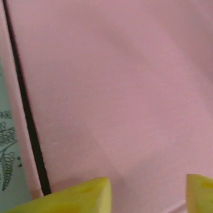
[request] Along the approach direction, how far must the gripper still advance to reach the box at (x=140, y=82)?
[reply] 5.7 centimeters
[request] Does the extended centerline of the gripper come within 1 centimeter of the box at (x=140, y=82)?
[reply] no
